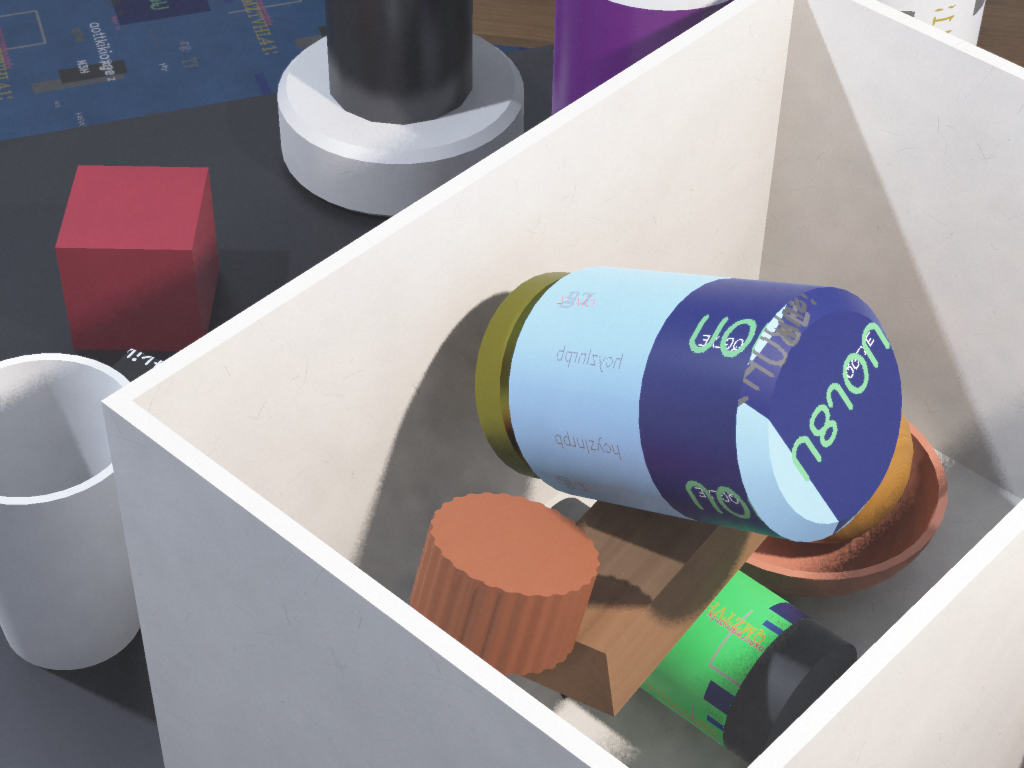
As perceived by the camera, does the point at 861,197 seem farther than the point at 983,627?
Yes

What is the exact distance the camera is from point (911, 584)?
70.3 cm

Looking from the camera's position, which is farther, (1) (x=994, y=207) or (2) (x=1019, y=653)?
(1) (x=994, y=207)

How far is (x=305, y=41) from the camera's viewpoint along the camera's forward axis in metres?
2.317

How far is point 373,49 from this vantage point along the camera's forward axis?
2.691ft

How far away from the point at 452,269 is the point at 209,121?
0.328 meters

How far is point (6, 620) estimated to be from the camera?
66.1cm

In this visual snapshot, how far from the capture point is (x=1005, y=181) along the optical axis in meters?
0.663

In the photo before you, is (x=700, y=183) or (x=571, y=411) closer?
(x=571, y=411)

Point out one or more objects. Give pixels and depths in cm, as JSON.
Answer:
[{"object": "cup", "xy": [66, 531], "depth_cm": 61.8}, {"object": "block", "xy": [138, 257], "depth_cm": 75.8}]

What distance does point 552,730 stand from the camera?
448mm

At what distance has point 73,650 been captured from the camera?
666 mm

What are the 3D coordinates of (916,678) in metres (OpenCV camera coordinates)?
(0.098, 0.071, 0.487)

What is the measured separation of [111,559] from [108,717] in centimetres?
5.6

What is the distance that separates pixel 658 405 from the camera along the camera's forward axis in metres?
0.547

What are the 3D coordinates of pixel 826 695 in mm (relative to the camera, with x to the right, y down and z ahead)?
(71, 71, 456)

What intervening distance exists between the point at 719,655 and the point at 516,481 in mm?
117

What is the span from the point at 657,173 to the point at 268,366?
17.5 centimetres
